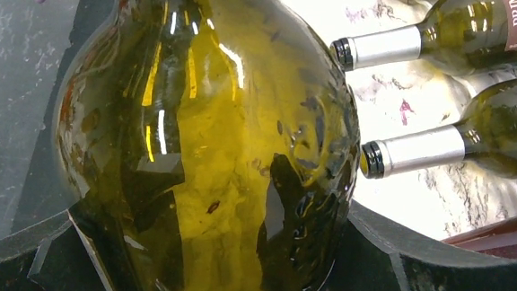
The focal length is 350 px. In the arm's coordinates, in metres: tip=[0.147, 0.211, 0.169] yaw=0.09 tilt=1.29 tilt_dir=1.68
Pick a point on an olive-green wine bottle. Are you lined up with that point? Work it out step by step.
Olive-green wine bottle: at (484, 137)
Spot straight below the gripper: (223, 188)
Error right in the image ≈ 0.172 m
Error up in the image ≈ 0.058 m
Image right, in the arm's axes = (cos(yaw), sin(yaw)) = (cos(0.09), sin(0.09)) = (0.996, 0.090)
Image up, in the arm's axes = (-sin(yaw), cos(yaw)) = (-0.090, 0.996)
Move = error right × image right + error up × image up = 0.172 × (0.996, 0.090) + 0.058 × (-0.090, 0.996) = (0.166, 0.073) m
Target = tip + move = (0.147, 0.211) + (0.166, 0.073) = (0.313, 0.284) m
Distance to move = √(0.166² + 0.073²) = 0.181 m
Lined up (within 0.02 m)? 0.181 ≥ 0.02, so no
